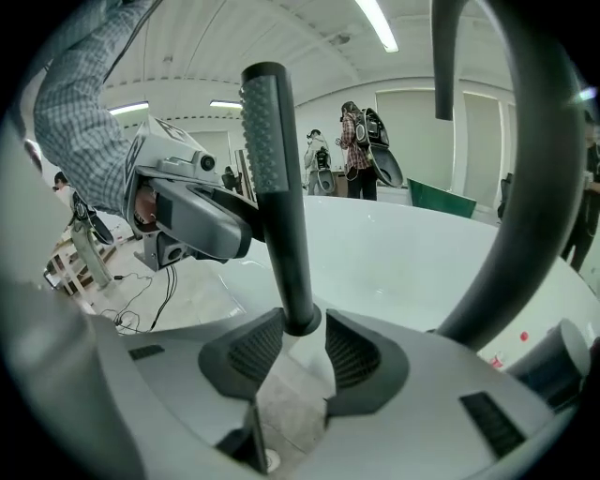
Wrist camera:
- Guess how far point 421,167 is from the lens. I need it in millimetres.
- 2348 mm.
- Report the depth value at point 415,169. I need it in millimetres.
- 2455 mm.
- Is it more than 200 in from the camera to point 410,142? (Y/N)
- N.
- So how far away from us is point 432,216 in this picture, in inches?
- 20.9 in.
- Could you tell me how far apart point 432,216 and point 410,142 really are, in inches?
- 124.6 in.
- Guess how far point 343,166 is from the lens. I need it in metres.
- 3.514 m.
